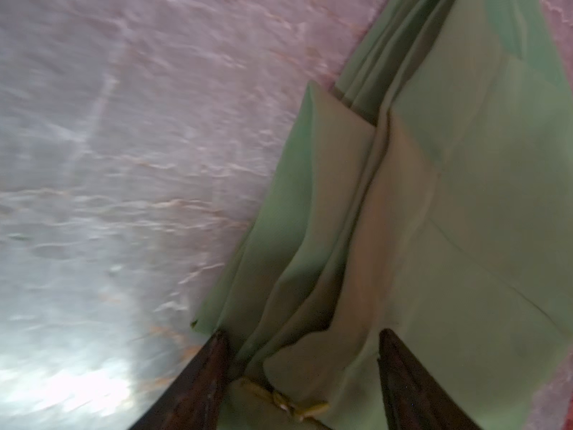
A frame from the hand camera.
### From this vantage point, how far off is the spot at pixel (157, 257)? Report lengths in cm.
approx. 9.0 centimeters

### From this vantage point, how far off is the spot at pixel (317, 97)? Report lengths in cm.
approx. 10.1 centimeters

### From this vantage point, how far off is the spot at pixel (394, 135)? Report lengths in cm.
approx. 10.7 centimeters

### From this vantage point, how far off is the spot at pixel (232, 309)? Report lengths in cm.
approx. 9.7 centimeters

